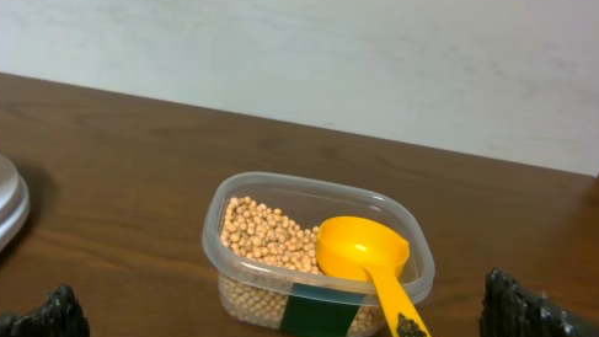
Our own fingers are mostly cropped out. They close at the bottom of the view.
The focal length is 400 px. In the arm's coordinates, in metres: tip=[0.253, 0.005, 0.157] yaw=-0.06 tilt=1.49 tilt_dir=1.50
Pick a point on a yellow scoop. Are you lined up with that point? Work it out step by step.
Yellow scoop: pixel (363, 250)
Spot straight below the gripper: below the picture
Error right in the picture ≈ 0.083 m
Error up in the picture ≈ 0.167 m
Picture right, in the arm's axes = (cos(yaw), sin(yaw)) = (cos(-0.06), sin(-0.06)) = (0.998, -0.060)
Picture up, in the arm's axes = (-sin(yaw), cos(yaw)) = (0.060, 0.998)
Move = error right · picture right + error up · picture up = 0.083 · (0.998, -0.060) + 0.167 · (0.060, 0.998) = (0.093, 0.162) m
Goal = tip + move = (0.253, 0.005) + (0.093, 0.162) = (0.346, 0.167) m
Distance to move = √(0.093² + 0.162²) = 0.187 m
Lined up (within 0.02 m)? 0.187 ≥ 0.02, so no
